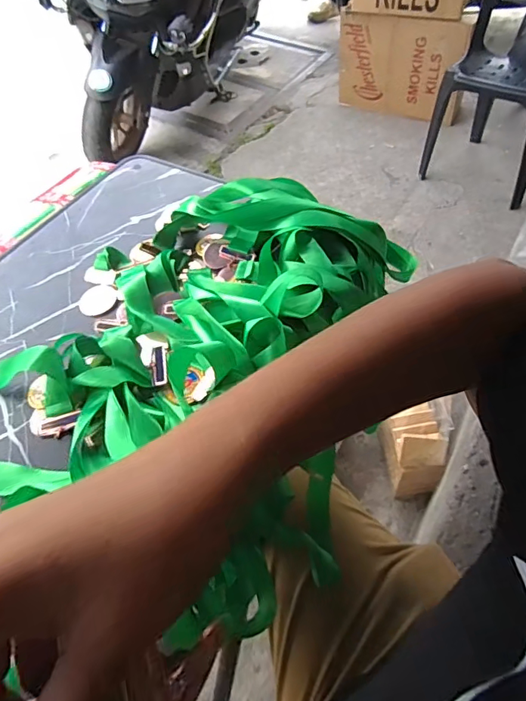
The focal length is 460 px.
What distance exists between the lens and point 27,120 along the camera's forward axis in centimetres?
197.9

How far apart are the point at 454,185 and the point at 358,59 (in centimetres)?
77.9

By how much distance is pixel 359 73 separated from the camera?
1853 mm

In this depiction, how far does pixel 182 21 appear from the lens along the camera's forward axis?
1.401 meters

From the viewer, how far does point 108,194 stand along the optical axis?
2.030ft

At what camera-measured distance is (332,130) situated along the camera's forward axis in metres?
1.882

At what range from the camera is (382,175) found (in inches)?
65.64

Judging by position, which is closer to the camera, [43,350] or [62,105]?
[43,350]

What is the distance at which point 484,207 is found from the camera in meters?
1.504

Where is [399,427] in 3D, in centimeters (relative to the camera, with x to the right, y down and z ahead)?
(26.7, 14.4, 91.2)

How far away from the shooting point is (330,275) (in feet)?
1.519

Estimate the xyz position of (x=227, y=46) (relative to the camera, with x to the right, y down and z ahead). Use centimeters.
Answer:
(-18.3, -151.8, 210.9)

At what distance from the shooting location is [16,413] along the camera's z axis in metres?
0.460

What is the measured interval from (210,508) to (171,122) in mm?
2370

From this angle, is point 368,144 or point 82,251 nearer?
point 82,251

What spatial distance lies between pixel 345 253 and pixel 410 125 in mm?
1717

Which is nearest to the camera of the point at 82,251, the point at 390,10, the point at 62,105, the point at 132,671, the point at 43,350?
the point at 132,671

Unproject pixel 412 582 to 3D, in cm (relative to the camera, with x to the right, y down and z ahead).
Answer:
(15.0, 22.3, 48.9)

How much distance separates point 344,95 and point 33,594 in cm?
229.4

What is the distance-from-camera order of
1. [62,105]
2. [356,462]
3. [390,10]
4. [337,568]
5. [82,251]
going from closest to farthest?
[337,568], [82,251], [356,462], [390,10], [62,105]

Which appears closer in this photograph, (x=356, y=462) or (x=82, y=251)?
(x=82, y=251)

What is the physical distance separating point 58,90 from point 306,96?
1.139m

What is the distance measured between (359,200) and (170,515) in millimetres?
1625
